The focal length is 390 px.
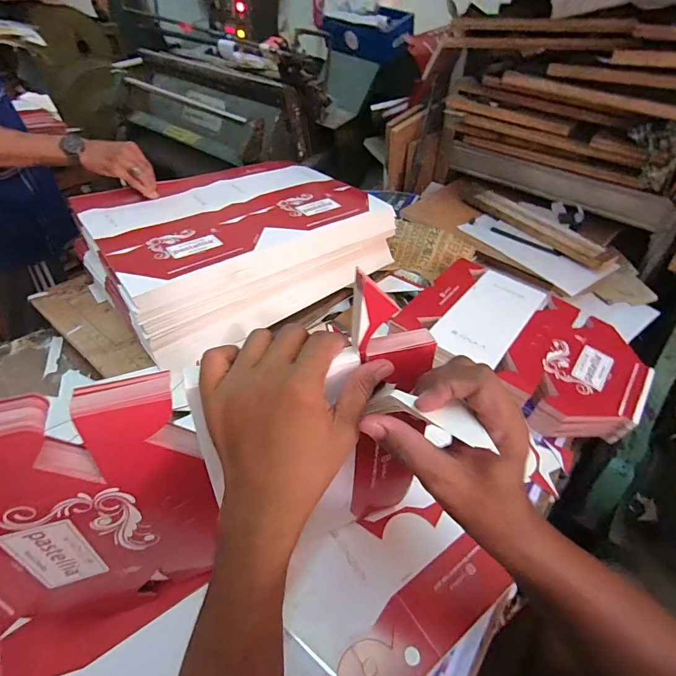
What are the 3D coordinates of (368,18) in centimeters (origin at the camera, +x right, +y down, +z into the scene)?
(8.7, -92.4, 113.9)

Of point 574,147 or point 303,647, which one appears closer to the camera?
point 303,647

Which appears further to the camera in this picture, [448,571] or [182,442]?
[448,571]

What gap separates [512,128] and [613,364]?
0.595 meters

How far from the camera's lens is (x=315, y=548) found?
442mm

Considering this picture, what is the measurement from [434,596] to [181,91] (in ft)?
5.636

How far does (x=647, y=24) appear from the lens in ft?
2.118

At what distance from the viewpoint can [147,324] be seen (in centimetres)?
60.9

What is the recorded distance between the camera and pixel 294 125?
122.7 cm

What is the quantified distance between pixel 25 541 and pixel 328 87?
4.467 ft

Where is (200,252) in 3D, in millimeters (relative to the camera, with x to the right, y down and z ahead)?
(-240, -149, 688)

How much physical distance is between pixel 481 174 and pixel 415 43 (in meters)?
0.441

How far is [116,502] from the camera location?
29.1 centimetres

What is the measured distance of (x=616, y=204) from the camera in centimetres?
88.3

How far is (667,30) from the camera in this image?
0.636m

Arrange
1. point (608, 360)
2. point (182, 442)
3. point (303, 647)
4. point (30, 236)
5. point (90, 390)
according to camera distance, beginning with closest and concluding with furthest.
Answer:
point (90, 390) → point (182, 442) → point (303, 647) → point (608, 360) → point (30, 236)

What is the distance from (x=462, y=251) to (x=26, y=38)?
7.246ft

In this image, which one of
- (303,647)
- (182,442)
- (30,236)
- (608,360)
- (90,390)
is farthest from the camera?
(30,236)

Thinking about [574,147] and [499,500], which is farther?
[574,147]

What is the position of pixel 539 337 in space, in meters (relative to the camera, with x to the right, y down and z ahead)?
(0.345, -0.002, 0.674)

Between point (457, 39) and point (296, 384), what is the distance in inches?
42.19

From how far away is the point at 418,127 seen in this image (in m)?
1.002

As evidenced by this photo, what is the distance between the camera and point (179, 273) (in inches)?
24.85
